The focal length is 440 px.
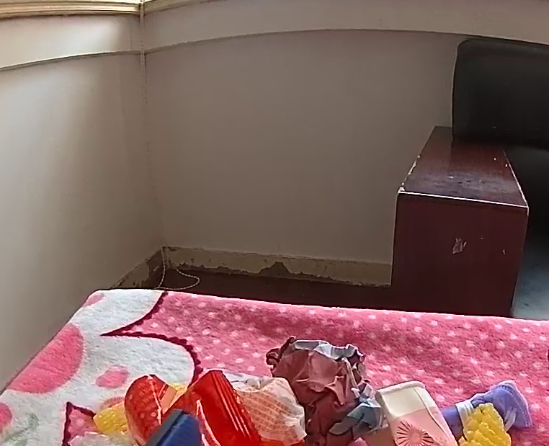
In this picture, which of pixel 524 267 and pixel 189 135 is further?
pixel 189 135

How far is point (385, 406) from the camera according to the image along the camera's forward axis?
0.727 feet

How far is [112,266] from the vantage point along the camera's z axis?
1424 mm

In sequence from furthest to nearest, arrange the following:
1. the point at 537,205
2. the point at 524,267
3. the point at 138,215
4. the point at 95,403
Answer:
the point at 138,215 → the point at 537,205 → the point at 524,267 → the point at 95,403

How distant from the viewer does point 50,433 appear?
0.29 m

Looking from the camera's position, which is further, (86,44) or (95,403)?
(86,44)

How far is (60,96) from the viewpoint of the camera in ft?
3.75

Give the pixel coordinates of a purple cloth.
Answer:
[496,397]

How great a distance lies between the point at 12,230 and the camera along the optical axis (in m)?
1.03

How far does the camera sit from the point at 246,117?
1.39 metres

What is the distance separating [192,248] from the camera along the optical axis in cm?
165.6

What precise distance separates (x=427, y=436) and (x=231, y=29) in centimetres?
130.3

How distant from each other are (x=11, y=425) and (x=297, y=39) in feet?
3.96

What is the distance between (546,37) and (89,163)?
1354 mm

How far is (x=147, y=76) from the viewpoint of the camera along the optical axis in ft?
4.81

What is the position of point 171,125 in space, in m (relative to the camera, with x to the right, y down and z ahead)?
(-0.365, -0.340, 1.495)

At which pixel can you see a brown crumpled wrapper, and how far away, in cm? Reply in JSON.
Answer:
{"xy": [318, 385], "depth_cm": 23.9}

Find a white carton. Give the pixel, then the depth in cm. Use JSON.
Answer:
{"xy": [413, 436], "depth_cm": 21.6}

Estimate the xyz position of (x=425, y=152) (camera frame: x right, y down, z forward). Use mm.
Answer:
(293, -146, 841)

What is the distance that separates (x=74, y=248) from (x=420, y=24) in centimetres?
117.0
